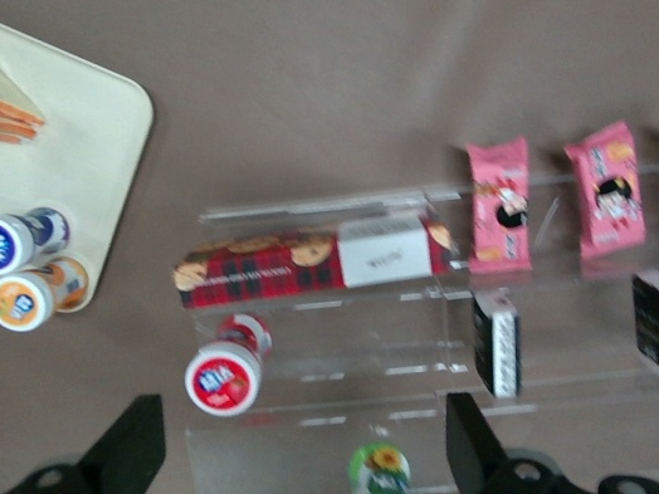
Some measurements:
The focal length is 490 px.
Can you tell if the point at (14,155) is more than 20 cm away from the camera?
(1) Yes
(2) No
(1) Yes
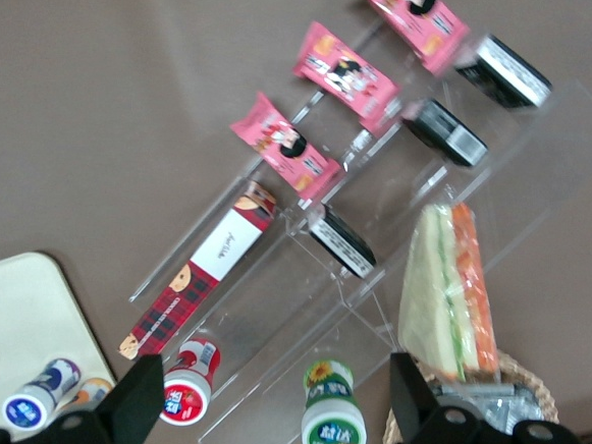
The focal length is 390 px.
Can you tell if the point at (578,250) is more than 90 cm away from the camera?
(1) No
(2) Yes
(1) No
